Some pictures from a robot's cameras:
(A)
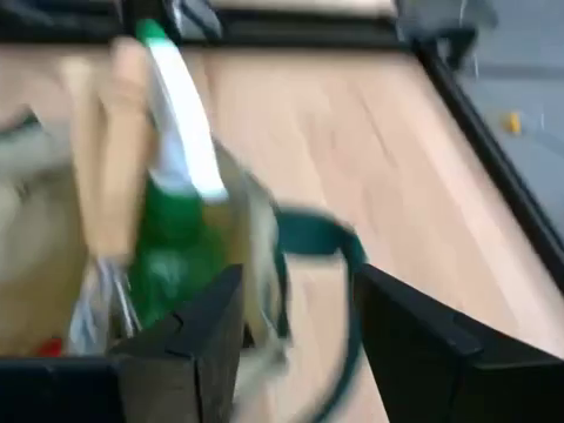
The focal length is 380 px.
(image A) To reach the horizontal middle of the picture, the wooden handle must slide right.
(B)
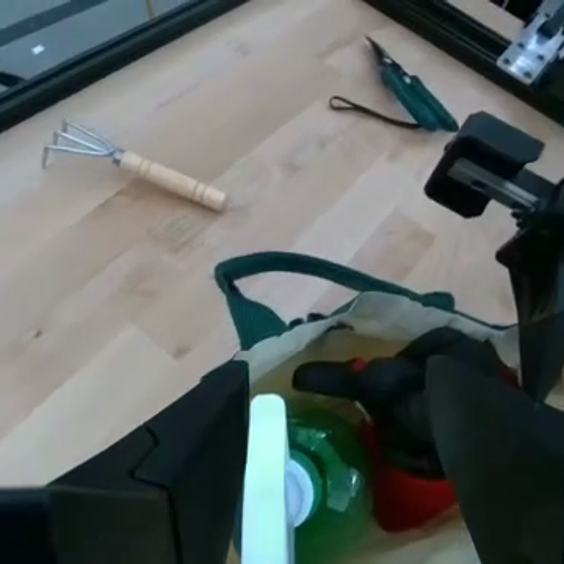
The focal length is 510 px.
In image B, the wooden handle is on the left.
